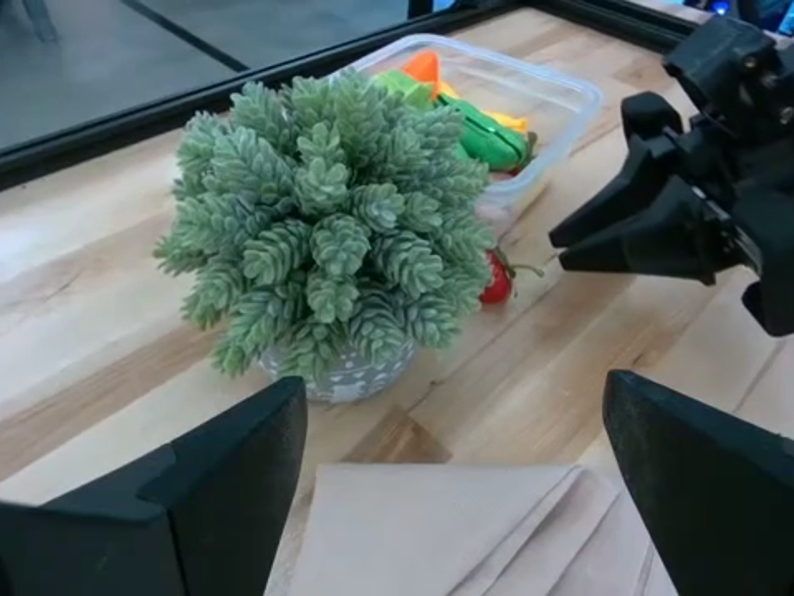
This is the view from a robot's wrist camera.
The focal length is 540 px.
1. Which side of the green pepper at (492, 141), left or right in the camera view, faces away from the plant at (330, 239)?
Right.
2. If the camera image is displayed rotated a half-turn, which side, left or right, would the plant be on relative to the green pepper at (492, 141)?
Right.
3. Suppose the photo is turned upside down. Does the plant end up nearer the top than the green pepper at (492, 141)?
Yes.
